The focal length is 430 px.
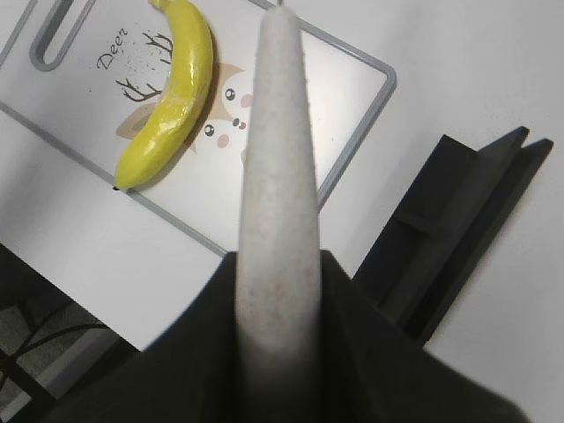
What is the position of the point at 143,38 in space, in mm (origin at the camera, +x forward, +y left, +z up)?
(426, 137, 153)

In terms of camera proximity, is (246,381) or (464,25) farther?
(464,25)

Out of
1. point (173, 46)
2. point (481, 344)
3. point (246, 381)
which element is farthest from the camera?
point (173, 46)

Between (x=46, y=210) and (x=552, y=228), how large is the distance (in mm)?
472

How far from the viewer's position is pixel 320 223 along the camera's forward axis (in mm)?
393

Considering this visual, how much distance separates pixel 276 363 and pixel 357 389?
0.078 ft

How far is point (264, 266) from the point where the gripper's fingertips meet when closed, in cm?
3.6

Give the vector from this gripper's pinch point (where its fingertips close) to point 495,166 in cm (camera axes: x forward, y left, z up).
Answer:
(13.6, -12.6, 4.3)

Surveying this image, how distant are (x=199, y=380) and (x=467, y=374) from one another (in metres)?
0.36

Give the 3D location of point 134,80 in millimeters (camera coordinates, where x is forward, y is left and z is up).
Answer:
(427, 147, 112)

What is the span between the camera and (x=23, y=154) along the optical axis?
0.46 m

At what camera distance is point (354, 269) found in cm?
38.6

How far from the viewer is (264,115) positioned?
102mm

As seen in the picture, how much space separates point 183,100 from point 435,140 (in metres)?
0.22

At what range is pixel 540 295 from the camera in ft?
1.16

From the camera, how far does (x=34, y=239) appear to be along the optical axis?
0.45 m

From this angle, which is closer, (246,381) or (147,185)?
(246,381)

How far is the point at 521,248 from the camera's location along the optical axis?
35.8 cm

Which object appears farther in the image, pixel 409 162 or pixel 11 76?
pixel 11 76

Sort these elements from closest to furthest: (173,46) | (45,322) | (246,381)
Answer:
(246,381), (173,46), (45,322)

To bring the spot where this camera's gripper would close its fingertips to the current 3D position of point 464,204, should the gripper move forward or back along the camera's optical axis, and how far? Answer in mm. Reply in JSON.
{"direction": "forward", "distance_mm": 153}

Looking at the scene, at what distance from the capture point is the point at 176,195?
0.42 m

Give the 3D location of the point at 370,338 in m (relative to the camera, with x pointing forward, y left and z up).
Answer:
(0.076, -0.015, -0.025)

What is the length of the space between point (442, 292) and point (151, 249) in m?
0.28

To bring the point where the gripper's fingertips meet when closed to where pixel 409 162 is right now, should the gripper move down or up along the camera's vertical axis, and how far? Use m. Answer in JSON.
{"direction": "up", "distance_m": 0.054}

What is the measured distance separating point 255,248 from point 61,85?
1.433ft

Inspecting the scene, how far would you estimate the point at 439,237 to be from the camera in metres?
0.28
